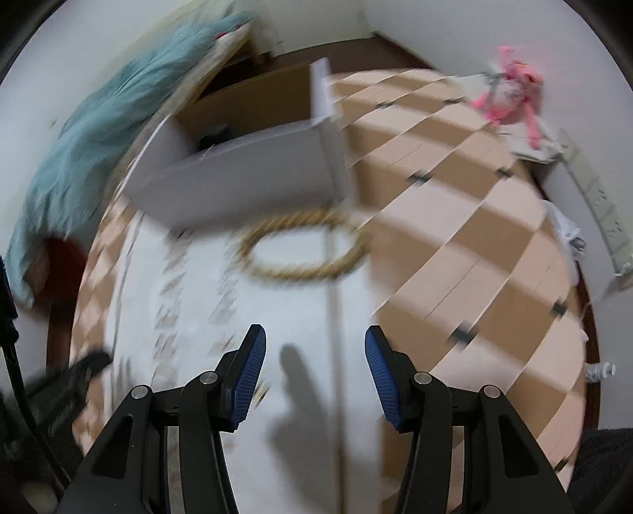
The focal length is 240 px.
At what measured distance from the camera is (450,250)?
0.465 ft

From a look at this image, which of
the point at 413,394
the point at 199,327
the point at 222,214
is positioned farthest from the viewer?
the point at 222,214

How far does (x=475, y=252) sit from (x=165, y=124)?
0.312 m

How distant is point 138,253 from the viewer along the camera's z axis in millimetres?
218

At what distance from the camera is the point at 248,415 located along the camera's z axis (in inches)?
5.17

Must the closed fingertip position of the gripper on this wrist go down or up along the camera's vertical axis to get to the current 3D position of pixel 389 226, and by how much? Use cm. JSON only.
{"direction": "up", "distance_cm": 6.5}

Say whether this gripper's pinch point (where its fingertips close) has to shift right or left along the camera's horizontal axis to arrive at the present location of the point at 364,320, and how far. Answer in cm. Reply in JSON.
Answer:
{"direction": "right", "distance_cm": 2.9}

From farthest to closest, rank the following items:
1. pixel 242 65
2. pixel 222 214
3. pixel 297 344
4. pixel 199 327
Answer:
pixel 242 65
pixel 222 214
pixel 199 327
pixel 297 344

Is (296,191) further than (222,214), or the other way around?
(222,214)

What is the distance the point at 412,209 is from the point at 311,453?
0.567 feet

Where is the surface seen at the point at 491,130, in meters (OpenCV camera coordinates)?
(0.183, -0.144, 0.172)

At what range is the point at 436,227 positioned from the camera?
0.150 metres

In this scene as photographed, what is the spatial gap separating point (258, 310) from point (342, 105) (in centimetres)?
23.8

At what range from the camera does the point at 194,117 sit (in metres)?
0.205

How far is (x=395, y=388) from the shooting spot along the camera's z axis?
69 millimetres

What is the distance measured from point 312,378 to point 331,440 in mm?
41

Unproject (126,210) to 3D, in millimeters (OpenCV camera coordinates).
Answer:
(-269, -83, 266)

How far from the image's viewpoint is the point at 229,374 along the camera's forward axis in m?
0.075

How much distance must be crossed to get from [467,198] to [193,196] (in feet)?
0.680

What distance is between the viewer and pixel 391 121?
20.4 cm

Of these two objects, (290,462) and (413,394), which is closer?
(413,394)

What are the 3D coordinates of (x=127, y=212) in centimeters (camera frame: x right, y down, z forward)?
(-26.4, -8.1, 26.3)

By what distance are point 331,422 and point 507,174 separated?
0.233m

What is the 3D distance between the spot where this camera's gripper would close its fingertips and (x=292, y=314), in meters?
0.028

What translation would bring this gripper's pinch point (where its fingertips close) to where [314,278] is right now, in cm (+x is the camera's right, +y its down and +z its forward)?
(-0.1, -3.0, 2.8)

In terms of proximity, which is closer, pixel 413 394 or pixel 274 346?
pixel 413 394

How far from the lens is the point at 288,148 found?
0.428ft
